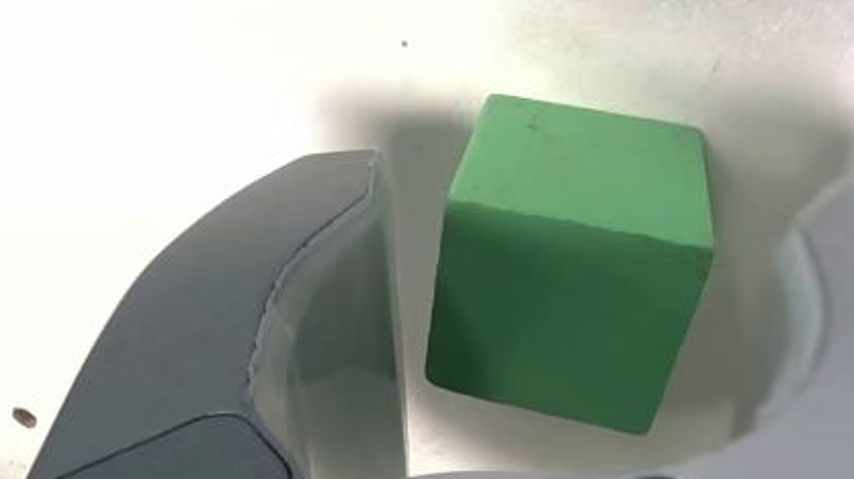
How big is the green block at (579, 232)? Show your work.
Actual size ≈ 5.5 cm
Endpoints: (537, 411), (607, 114)
Size in the image = √((607 - 537)² + (411 - 114)²) = 305 px
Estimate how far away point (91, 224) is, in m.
0.202
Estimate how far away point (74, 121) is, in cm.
18.6
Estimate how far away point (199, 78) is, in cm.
17.0
